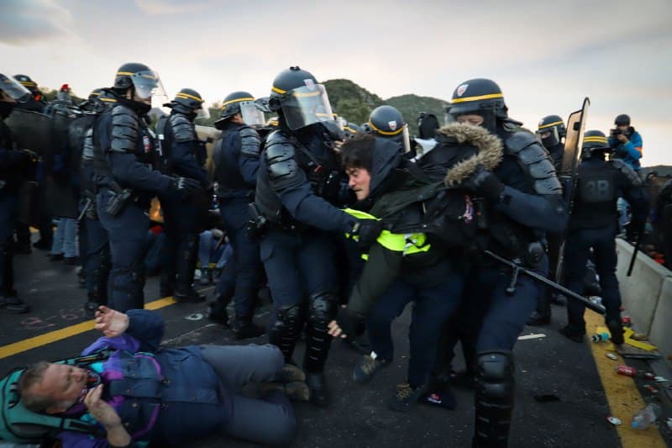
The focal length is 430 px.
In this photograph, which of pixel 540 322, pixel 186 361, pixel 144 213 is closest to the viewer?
pixel 186 361

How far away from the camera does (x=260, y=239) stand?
303 centimetres

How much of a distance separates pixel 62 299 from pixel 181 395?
10.2 ft

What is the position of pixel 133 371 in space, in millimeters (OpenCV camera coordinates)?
(-966, 703, 2033)

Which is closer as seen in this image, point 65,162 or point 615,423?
point 615,423

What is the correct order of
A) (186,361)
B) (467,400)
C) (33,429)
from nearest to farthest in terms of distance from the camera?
(33,429), (186,361), (467,400)

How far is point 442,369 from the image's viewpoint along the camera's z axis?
2902 mm

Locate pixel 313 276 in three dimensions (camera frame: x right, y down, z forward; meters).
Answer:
(-0.15, 0.34, 2.81)

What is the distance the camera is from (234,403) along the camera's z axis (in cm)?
238

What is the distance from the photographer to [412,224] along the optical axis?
2.22m

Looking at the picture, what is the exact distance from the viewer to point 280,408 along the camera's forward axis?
96.4 inches

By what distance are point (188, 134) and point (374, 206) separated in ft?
9.33

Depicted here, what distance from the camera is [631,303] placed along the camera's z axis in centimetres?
471

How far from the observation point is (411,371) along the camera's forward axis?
2.75 meters

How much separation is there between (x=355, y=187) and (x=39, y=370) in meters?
1.68

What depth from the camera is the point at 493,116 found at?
2.48 m

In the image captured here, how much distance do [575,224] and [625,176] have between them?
0.59 metres

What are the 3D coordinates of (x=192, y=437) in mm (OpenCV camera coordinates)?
(-744, 1109, 2211)

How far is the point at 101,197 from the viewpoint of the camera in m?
3.40

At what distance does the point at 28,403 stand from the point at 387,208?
5.95 feet

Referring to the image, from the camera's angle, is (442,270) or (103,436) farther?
(442,270)

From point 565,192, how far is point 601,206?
0.75 metres

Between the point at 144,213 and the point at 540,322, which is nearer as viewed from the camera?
the point at 144,213
